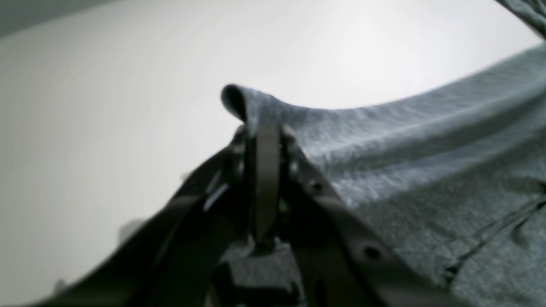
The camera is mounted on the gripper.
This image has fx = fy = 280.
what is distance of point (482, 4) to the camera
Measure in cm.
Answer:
34.6
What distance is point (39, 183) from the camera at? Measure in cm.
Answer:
25.2
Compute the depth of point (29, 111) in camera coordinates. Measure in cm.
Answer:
28.3
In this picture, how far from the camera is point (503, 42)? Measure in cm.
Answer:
32.2
